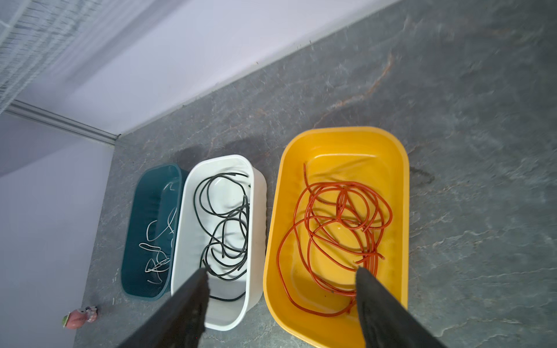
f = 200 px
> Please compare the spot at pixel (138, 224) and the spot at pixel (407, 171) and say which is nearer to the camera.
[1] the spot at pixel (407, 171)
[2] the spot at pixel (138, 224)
1
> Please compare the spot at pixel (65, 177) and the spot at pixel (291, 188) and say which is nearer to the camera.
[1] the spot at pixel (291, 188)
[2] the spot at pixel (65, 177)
1
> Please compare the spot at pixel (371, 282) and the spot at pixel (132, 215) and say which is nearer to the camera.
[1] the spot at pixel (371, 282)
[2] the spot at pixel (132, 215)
1
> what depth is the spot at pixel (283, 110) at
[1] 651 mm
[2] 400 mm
2
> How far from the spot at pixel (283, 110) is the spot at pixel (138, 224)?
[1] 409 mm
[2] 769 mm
1
